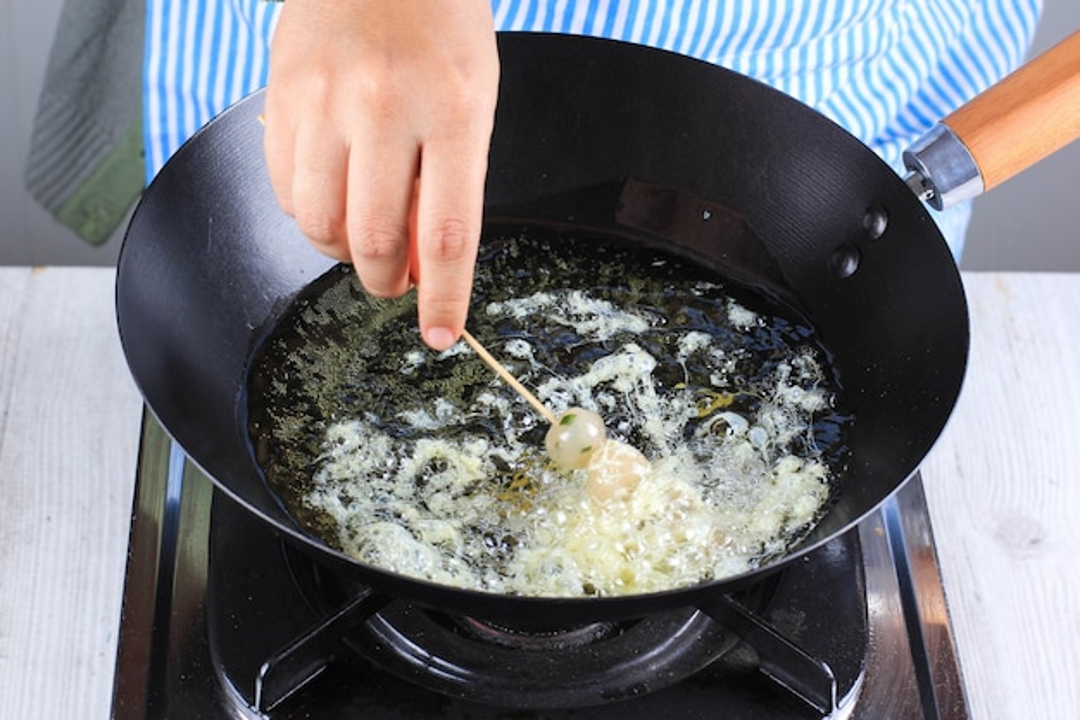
Q1. Of the bamboo skewer and the black wok, which lies nearer to the camera?
A1. The bamboo skewer

Q2. Between pixel (x=435, y=297) and pixel (x=276, y=266), which is nearer the lens?
A2. Pixel (x=435, y=297)

Q3. Find the depth of pixel (x=1044, y=570). Measure in centimeters.
A3. 76.4 centimetres

Q4. Please determine how far apart the bamboo skewer seen at (x=508, y=377) and the black wok seen at (x=573, y=180) are. Measure in centimeters.
A4. 16.2 centimetres

Q5. Camera distance of pixel (x=501, y=378) in centimeters?
A5. 75.8 centimetres

